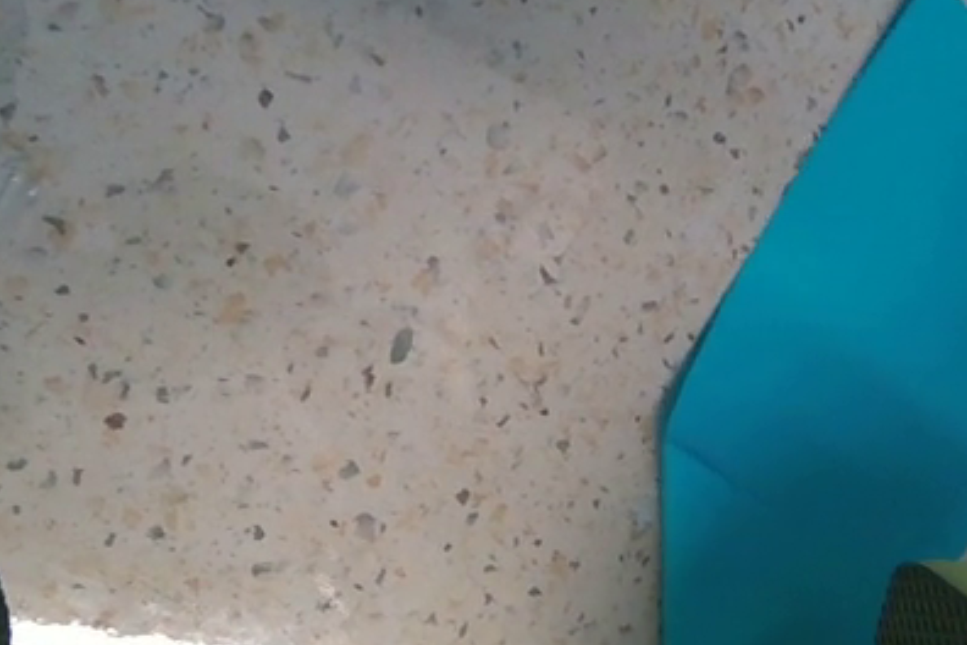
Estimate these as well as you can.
Compared with the jaws, the teal-blue sheet at (956, 252) is off to the right.
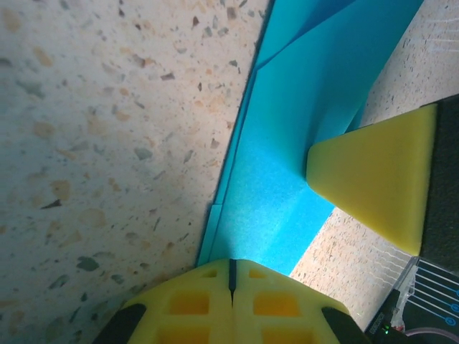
Compared with the jaws, the teal-blue sheet at (325, 49) is off to the right.
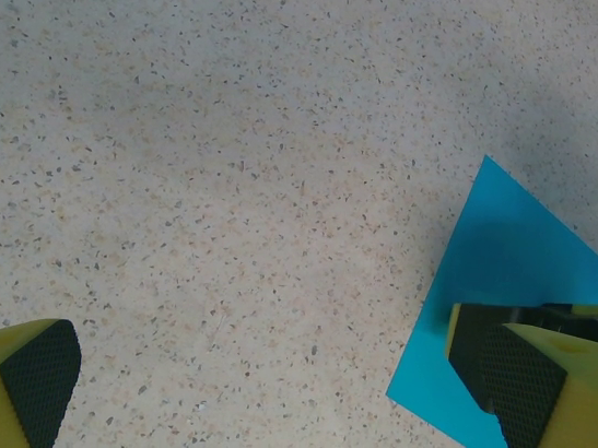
Compared with the jaws, the blue paper at (511, 256) is off to the right.
